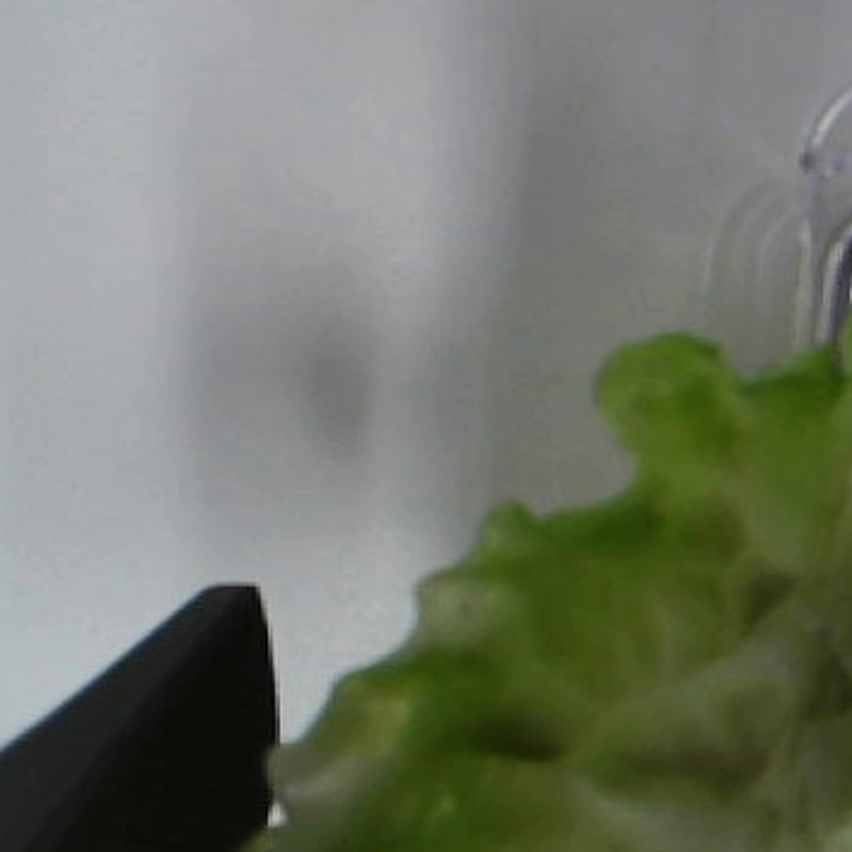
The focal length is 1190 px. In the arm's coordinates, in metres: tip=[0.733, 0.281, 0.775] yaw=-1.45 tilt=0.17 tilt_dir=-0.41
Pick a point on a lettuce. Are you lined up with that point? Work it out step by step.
Lettuce: at (623, 756)
Going straight down, the gripper lands at: (584, 661)
Gap right in the picture: about 0.000 m
Gap up in the picture: about 0.005 m, after correcting for the viewing angle (in raw pixels, the point is below the landing spot)
Picture right, in the arm's axes = (cos(yaw), sin(yaw)) = (cos(-1.45), sin(-1.45)) = (0.121, -0.993)
Picture up, in the arm's axes = (-sin(yaw), cos(yaw)) = (0.993, 0.121)
Move = gap right * picture right + gap up * picture up = 0.000 * (0.121, -0.993) + 0.005 * (0.993, 0.121) = (0.005, 0.001) m
Goal = tip + move = (0.733, 0.281) + (0.005, 0.001) = (0.738, 0.282) m
Distance to move = sqrt(0.005^2 + 0.001^2) = 0.005 m
Lined up (within 0.02 m)? 0.005 < 0.02, so yes
